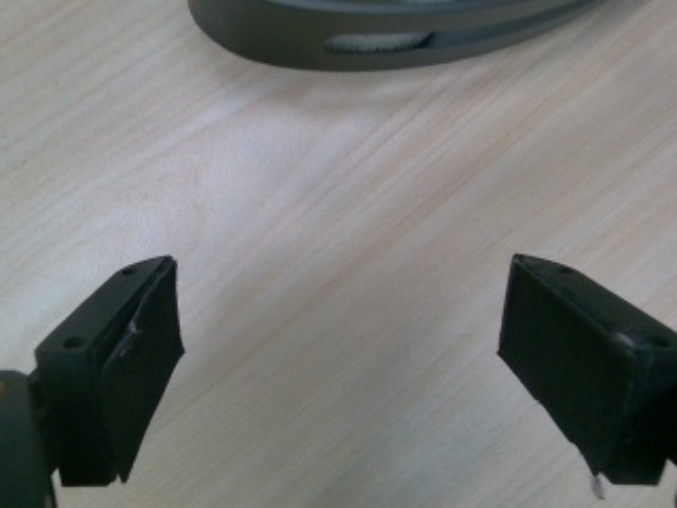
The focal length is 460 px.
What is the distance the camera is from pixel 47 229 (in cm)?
14.6

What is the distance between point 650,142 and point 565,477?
0.14m

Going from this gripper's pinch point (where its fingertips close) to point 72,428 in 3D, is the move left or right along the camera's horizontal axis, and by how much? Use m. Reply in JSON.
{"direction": "left", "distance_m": 0.038}

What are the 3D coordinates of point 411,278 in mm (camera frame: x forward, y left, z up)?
(173, -26, -9)

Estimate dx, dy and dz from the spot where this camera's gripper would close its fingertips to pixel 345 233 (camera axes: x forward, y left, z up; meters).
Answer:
(0.054, -0.003, 0.015)

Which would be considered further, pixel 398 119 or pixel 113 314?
pixel 398 119

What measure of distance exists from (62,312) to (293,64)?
11.7 cm

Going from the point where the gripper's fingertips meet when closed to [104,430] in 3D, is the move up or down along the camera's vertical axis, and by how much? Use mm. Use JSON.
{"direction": "down", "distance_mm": 19}

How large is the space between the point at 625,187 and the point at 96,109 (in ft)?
0.66

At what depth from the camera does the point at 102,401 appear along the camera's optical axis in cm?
6.3

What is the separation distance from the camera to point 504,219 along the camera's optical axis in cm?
18.1

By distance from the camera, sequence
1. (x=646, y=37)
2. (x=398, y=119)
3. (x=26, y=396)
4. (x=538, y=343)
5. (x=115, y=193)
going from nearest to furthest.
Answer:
(x=26, y=396) → (x=538, y=343) → (x=115, y=193) → (x=398, y=119) → (x=646, y=37)

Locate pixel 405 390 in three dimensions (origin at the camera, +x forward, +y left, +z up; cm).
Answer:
(17.1, -2.4, -5.0)

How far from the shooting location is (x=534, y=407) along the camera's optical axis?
0.18 meters

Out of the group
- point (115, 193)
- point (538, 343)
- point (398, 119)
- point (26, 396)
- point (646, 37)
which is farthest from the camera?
point (646, 37)

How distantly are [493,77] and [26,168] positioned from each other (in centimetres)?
17.3

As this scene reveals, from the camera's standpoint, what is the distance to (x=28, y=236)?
0.14m

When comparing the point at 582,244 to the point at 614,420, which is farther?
the point at 582,244

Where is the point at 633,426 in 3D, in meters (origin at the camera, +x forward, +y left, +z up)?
(0.071, -0.043, -0.025)

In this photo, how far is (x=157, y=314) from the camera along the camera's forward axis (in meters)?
0.09

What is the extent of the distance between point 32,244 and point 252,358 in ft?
0.28

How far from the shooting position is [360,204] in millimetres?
169

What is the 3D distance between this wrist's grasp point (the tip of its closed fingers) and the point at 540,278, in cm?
4.6

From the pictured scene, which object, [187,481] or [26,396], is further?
[187,481]

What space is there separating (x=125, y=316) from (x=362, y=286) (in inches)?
4.13

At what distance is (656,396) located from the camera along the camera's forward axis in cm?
7.0

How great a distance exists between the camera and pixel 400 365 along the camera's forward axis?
17.1 centimetres
